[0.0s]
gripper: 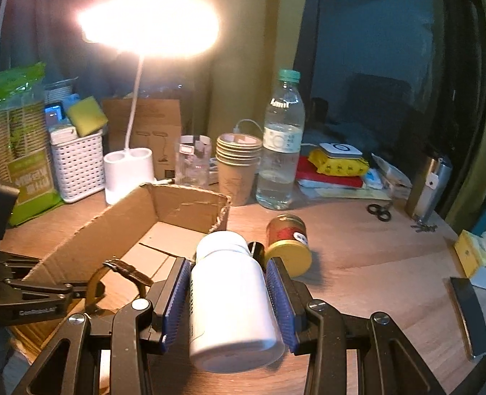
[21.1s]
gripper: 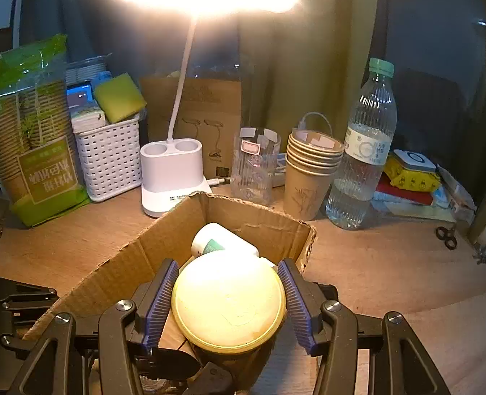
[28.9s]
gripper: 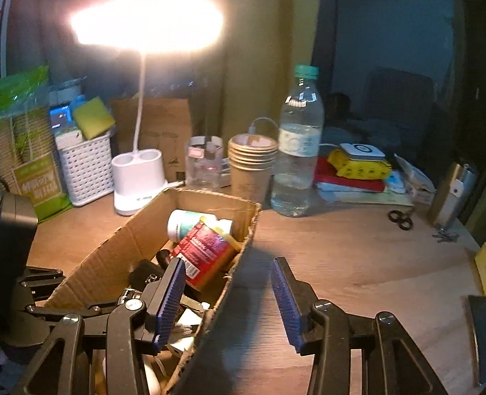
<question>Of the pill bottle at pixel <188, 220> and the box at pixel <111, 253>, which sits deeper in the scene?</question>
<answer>The pill bottle</answer>
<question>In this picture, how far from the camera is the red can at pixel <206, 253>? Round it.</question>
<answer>Around 20 cm</answer>
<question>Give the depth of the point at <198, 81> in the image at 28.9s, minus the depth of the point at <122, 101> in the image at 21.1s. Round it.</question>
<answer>16 cm</answer>
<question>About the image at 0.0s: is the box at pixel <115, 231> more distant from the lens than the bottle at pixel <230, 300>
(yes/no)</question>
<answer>Yes</answer>
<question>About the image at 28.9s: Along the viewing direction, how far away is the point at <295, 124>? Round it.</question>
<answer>Around 29 cm</answer>
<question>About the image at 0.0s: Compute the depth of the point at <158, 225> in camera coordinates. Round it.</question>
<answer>Around 31 cm</answer>
